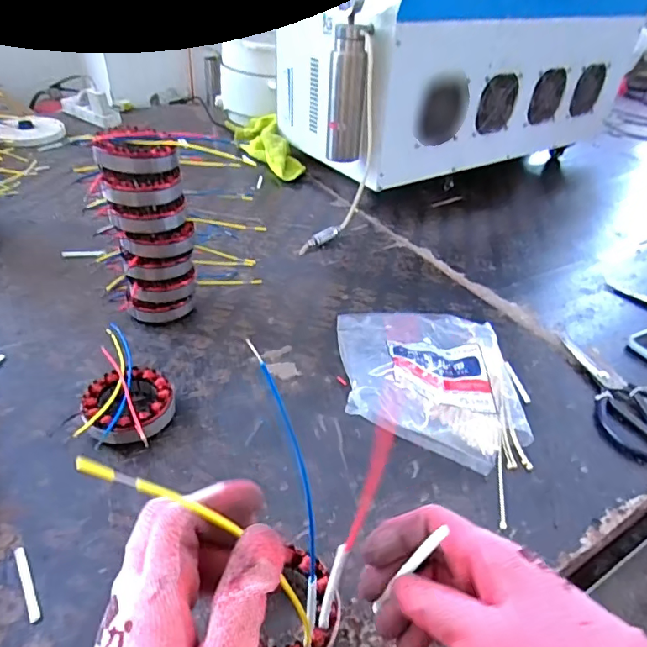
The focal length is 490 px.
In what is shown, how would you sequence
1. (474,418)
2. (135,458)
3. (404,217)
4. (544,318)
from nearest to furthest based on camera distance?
(135,458), (474,418), (544,318), (404,217)

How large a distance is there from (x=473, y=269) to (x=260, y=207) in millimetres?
421

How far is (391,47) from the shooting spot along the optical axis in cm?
78.6

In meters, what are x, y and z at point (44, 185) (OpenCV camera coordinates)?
(-0.543, -0.268, 0.956)

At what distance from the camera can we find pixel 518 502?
0.46 metres

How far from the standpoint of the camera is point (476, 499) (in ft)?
1.50

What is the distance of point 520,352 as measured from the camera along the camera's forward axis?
0.62 meters

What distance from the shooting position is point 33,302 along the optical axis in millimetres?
657

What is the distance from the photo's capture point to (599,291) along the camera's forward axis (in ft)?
2.56

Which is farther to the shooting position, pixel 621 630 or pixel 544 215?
pixel 544 215

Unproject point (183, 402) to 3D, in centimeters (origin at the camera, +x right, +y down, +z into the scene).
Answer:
(-15.0, 8.4, 52.9)

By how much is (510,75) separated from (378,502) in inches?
35.00

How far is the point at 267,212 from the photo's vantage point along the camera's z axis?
93.5cm

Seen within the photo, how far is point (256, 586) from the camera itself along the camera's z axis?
8.15 inches

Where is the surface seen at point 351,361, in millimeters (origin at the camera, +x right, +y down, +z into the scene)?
(31, 43, 547)

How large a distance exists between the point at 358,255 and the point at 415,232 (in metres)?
0.14

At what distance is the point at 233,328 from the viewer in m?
0.64

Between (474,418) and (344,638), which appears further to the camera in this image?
(474,418)

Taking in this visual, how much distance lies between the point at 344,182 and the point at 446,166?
0.21m

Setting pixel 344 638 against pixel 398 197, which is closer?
pixel 344 638

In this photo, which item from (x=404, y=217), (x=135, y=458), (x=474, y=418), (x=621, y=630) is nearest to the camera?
(x=621, y=630)

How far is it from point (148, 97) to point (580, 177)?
4.018 ft

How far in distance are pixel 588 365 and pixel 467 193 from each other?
57.1cm
